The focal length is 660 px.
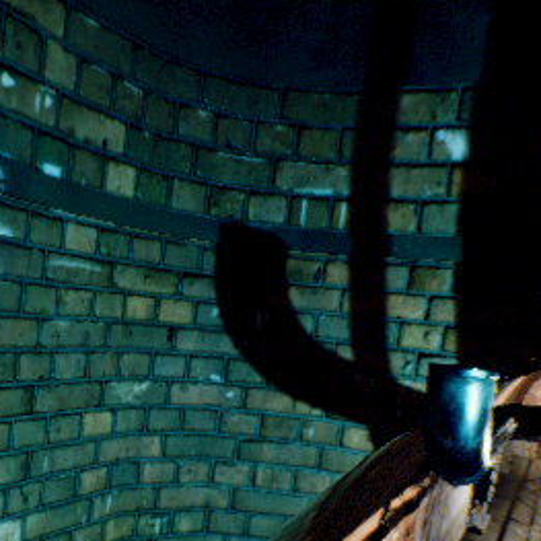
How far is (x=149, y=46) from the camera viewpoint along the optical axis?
2.11 meters

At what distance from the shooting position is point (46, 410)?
1.77m

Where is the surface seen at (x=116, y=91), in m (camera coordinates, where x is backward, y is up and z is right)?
(-1.99, 0.51, -0.47)

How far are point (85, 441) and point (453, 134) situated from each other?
1506 mm

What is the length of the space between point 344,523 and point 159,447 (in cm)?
232

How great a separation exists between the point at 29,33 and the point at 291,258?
1.10m

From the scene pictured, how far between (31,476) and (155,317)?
0.67 metres

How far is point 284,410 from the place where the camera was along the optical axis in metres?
2.32

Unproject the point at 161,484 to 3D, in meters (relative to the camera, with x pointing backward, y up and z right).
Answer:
(-2.16, -0.74, -0.38)

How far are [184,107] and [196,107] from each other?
47mm

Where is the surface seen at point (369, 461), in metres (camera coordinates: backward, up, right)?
(-2.80, -0.83, 0.40)

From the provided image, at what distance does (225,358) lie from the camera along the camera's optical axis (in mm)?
2296

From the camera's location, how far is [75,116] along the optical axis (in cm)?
185

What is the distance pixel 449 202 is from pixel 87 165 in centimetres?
114

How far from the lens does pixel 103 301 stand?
1966 mm

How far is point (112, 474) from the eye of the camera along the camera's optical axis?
2.02m

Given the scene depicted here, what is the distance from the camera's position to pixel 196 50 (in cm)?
223

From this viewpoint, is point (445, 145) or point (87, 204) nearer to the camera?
point (87, 204)

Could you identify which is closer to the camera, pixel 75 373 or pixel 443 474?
pixel 443 474

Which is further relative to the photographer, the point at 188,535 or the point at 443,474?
the point at 188,535

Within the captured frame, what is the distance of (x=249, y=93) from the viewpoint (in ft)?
7.77

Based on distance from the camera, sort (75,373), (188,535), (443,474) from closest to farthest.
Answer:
(443,474) → (75,373) → (188,535)

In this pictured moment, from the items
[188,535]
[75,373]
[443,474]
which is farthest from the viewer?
[188,535]
